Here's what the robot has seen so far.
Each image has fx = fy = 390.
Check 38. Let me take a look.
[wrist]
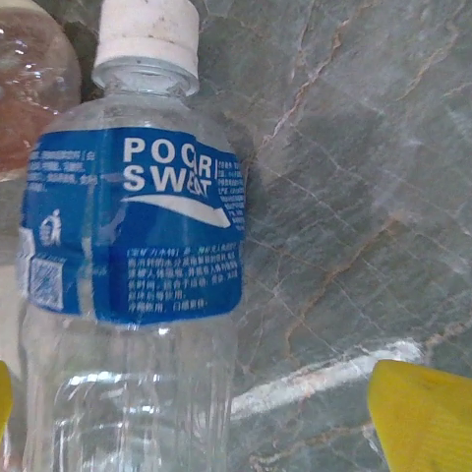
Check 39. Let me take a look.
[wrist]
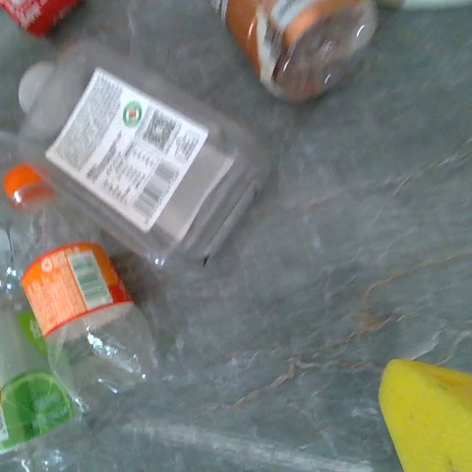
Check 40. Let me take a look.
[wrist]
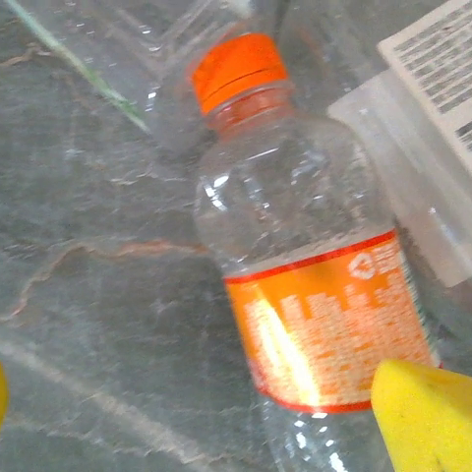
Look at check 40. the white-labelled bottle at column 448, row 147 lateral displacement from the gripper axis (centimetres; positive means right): 7
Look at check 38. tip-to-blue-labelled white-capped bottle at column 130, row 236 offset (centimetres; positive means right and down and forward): (-1, -3, 1)
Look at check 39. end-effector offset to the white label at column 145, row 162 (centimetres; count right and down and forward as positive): (-2, -2, 13)
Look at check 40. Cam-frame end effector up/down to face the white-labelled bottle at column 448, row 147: up
